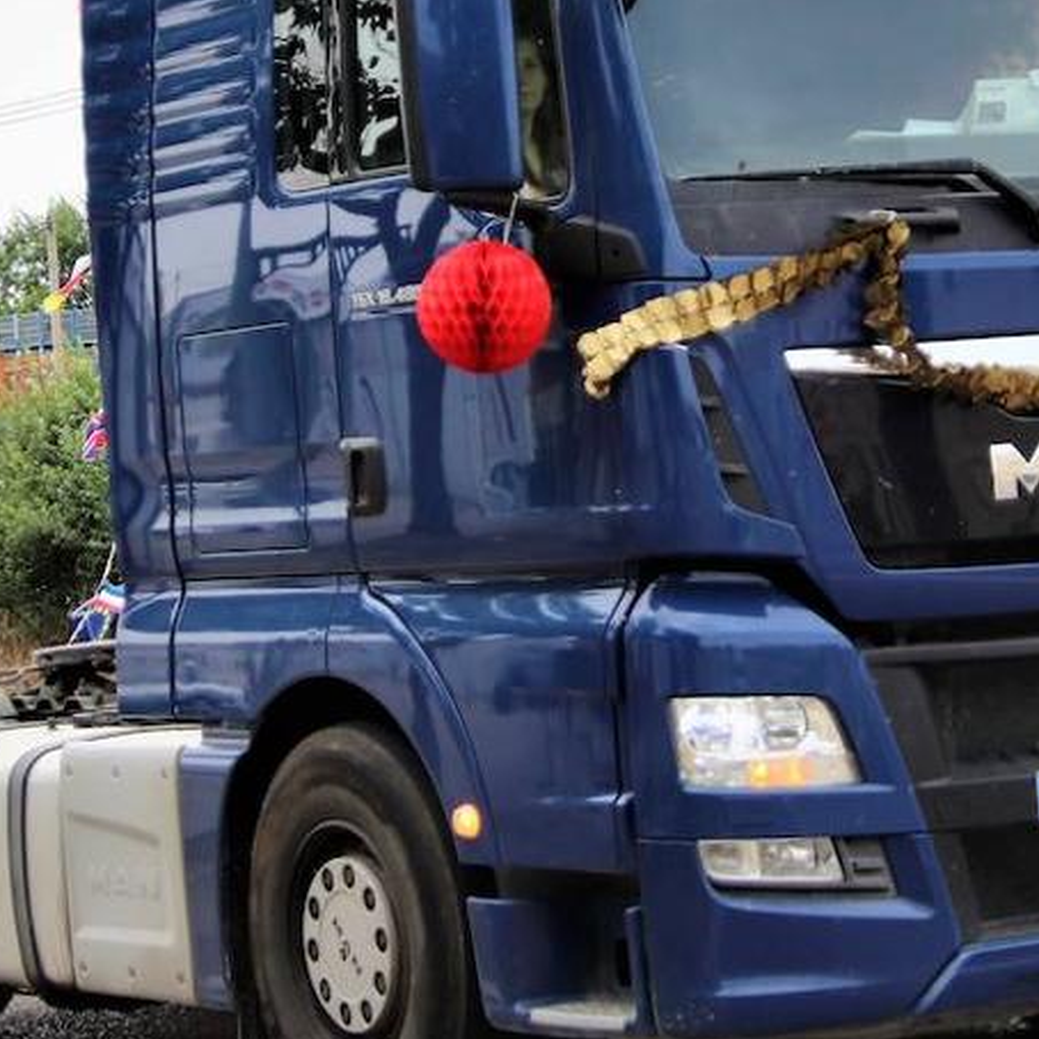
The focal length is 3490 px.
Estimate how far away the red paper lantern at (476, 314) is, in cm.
737.5
